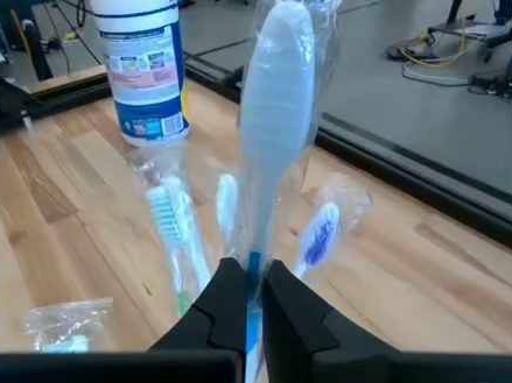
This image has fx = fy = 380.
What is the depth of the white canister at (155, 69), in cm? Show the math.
Physical span ~ 9.9 cm
Edge pixels: (107, 74), (183, 67)
Span in pixels = sqrt((183 - 107)**2 + (74 - 67)**2) = 76 px
Depth = focal length * physical span / span in pixels = 380 * 9.9 / 76 = 49.5 cm
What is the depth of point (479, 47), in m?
3.152
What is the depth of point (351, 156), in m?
0.496
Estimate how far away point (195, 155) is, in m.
0.536
